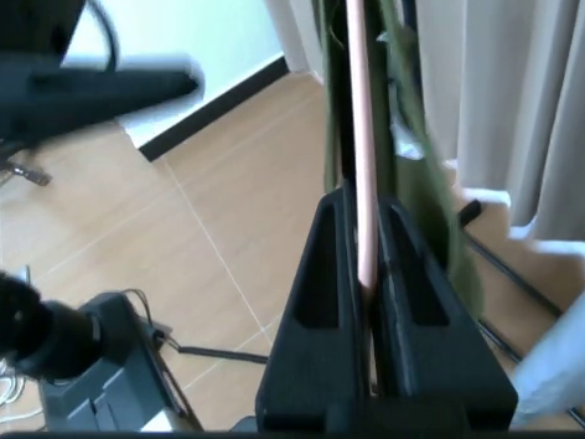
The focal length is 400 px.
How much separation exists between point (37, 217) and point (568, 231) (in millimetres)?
2198

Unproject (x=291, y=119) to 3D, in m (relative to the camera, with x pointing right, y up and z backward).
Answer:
(0.001, 0.415, -1.676)

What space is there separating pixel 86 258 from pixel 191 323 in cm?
66.5

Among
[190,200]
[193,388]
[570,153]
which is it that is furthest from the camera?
[190,200]

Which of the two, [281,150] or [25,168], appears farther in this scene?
[25,168]

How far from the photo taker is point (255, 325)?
4.109 ft

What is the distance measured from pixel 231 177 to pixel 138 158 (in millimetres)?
599

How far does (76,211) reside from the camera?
193.6cm

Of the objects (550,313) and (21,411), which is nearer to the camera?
(550,313)

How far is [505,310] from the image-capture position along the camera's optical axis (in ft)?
3.237

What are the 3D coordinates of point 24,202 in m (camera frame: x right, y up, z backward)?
(-1.353, 0.085, -2.151)

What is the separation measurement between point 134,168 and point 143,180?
12.1 cm

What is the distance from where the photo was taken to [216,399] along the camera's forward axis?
46.09 inches

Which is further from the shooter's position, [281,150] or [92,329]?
[281,150]

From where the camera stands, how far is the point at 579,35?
0.617m

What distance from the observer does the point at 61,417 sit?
1.658ft

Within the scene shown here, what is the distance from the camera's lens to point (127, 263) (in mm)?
1621

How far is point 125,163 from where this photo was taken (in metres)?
1.984

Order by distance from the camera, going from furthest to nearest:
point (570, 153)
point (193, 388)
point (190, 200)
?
point (190, 200), point (193, 388), point (570, 153)

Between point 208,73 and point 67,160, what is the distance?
92.7cm

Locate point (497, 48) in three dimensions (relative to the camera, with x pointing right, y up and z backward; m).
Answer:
(0.396, 0.330, -0.738)

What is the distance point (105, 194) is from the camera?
1918mm

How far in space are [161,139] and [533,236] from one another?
1.599 m
